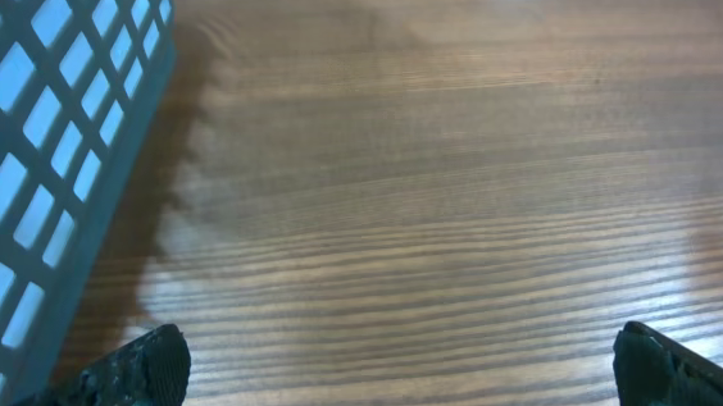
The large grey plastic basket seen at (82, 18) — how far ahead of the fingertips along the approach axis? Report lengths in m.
0.140 m
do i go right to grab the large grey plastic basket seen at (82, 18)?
no
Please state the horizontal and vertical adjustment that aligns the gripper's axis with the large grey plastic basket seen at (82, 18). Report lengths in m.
left 0.151 m, then up 0.064 m
